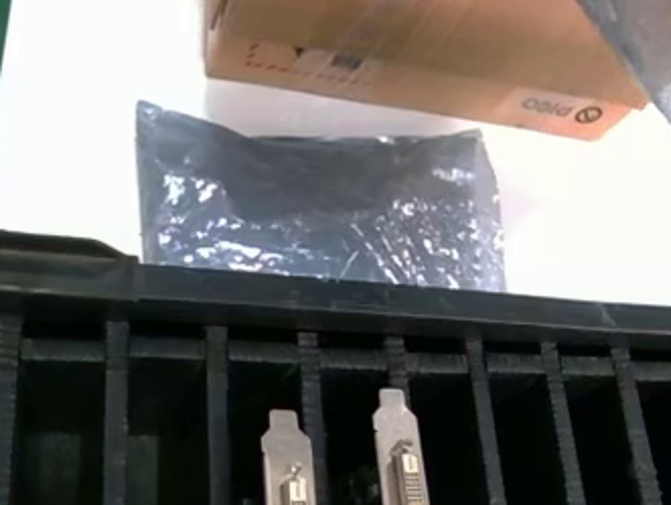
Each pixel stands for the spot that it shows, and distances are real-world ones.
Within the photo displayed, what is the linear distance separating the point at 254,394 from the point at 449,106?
1.013ft

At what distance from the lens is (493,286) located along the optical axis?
497mm

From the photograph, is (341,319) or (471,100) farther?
(471,100)

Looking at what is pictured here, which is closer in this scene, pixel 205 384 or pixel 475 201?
pixel 205 384

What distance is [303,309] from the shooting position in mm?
316

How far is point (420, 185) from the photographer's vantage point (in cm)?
51.5

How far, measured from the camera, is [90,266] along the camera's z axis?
0.935ft

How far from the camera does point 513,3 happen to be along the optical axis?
1.574ft

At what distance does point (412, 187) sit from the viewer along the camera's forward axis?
512 millimetres

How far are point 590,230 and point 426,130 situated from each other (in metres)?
0.14

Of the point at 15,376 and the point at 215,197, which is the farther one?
the point at 215,197

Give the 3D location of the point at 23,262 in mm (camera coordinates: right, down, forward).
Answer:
(-110, 4, 274)

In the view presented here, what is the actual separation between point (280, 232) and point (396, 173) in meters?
0.10

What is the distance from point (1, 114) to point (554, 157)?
0.39m

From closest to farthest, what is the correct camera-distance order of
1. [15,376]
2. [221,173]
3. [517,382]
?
[15,376], [517,382], [221,173]

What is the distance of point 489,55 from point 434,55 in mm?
35

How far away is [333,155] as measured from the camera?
513 mm

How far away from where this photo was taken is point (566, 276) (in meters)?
0.56

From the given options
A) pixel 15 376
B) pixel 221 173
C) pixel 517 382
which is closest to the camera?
pixel 15 376

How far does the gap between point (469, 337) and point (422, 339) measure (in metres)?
0.02

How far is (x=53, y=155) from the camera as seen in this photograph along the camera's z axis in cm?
46.4

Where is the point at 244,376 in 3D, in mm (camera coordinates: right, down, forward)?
(-38, 51, 324)

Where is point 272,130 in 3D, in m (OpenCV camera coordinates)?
(-0.042, -0.080, 0.528)
